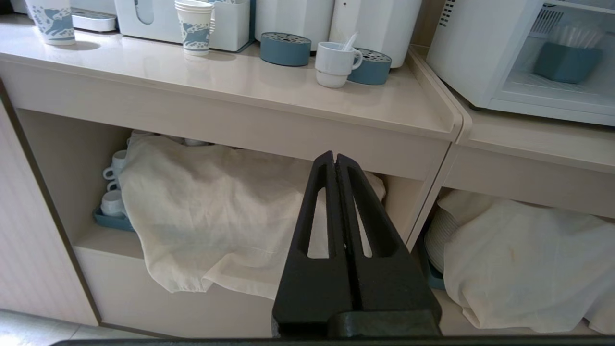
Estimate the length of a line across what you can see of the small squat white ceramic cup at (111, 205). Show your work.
True size ~ 7.3 cm
Edges: (108, 192), (115, 217)
Size in pixels = sqrt((115 - 108)**2 + (217 - 192)**2) = 26 px
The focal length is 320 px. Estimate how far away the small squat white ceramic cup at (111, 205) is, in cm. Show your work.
Distance from the camera = focal length * true size / size in pixels = 320 * 7.3 / 26 = 89.8 cm
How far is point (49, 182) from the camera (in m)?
0.715
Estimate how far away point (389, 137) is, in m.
0.541
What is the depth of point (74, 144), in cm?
76.8
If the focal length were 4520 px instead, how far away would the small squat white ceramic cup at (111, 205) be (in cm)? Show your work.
Distance from the camera = focal length * true size / size in pixels = 4520 * 7.3 / 26 = 1269.1 cm
